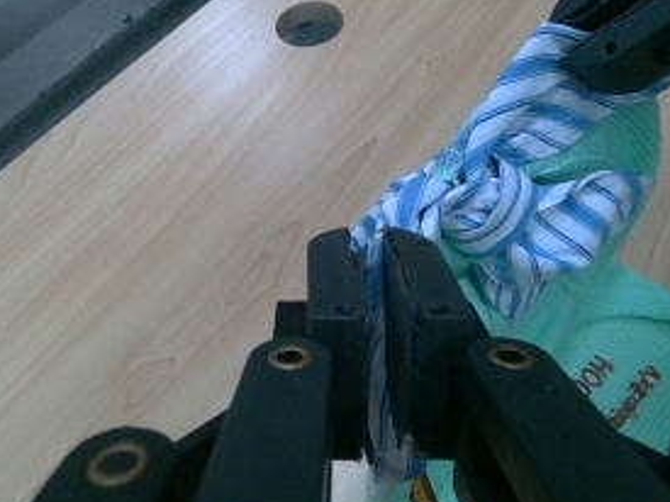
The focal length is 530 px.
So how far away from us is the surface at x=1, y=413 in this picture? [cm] 25.6
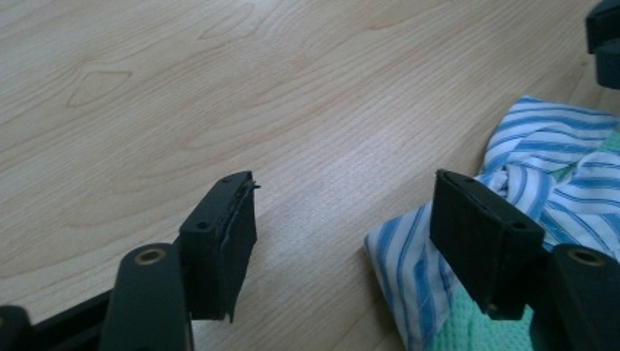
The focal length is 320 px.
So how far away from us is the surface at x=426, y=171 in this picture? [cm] 14.6
